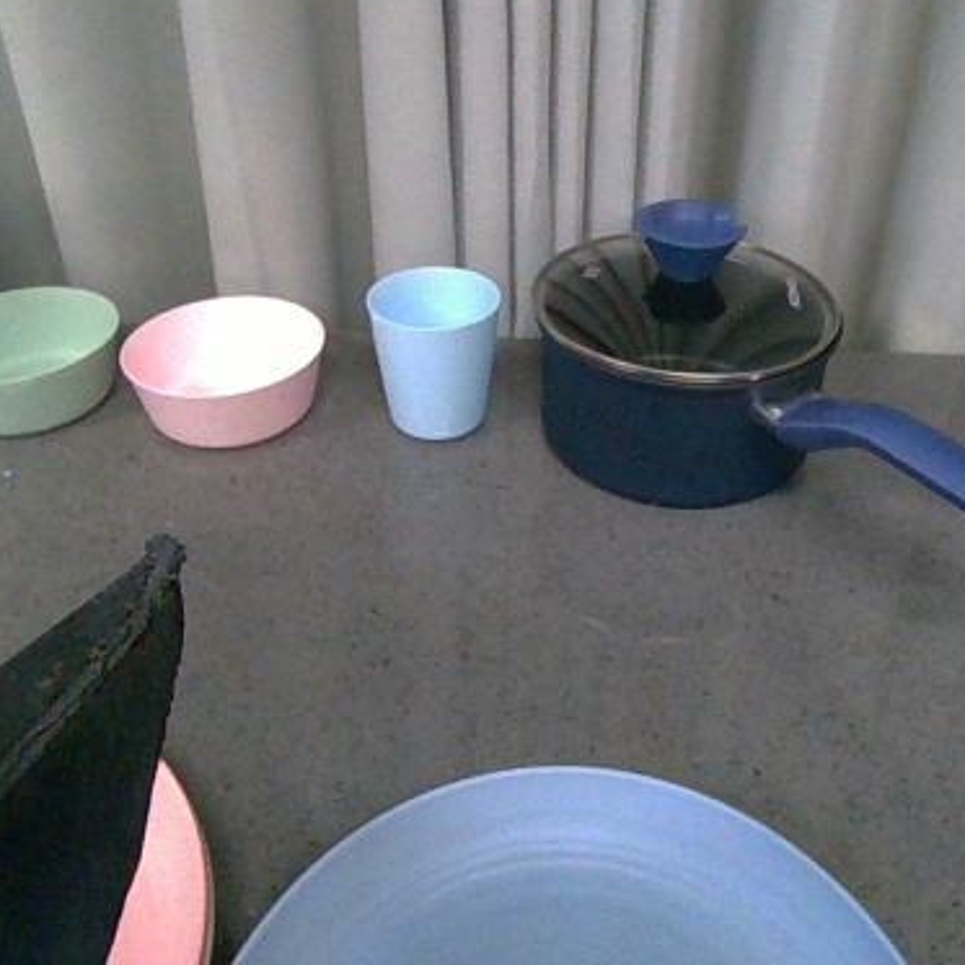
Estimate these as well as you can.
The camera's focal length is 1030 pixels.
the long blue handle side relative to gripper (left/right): Right.
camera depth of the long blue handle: 43.8 cm.
